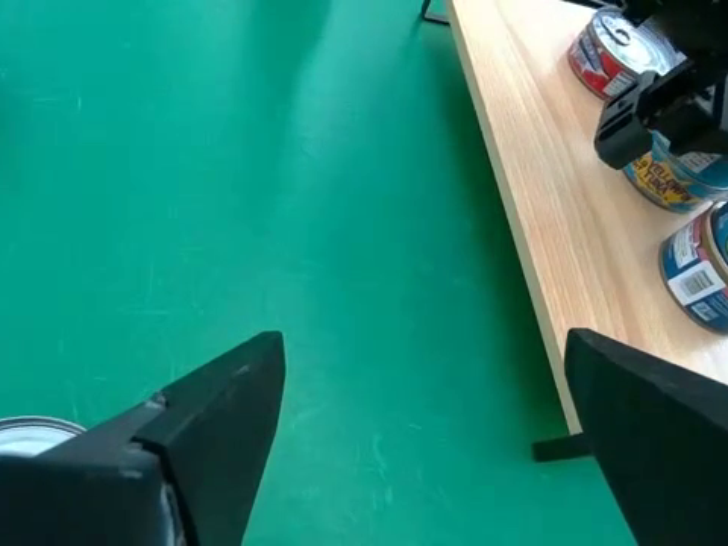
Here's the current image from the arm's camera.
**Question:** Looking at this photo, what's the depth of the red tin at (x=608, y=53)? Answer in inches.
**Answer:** 15.1 inches

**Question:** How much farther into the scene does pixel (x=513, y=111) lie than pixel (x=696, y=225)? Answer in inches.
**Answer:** 2.0 inches

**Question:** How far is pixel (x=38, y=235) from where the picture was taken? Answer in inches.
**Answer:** 10.5 inches

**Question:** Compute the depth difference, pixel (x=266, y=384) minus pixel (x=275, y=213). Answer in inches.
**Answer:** -8.8 inches

